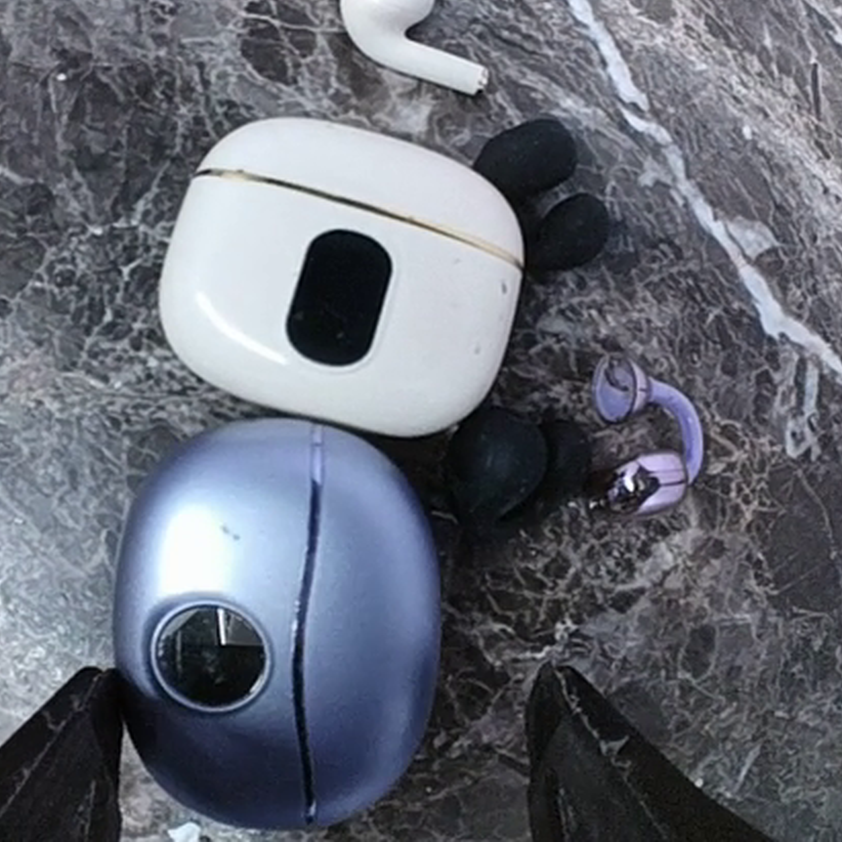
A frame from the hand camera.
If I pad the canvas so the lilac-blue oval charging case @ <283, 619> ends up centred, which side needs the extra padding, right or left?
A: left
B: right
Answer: A: left
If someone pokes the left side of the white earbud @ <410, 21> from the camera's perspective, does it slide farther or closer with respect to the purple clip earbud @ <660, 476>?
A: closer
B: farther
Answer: A: closer
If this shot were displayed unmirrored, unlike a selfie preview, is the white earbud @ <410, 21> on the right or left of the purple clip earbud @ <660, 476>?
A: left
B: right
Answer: A: left
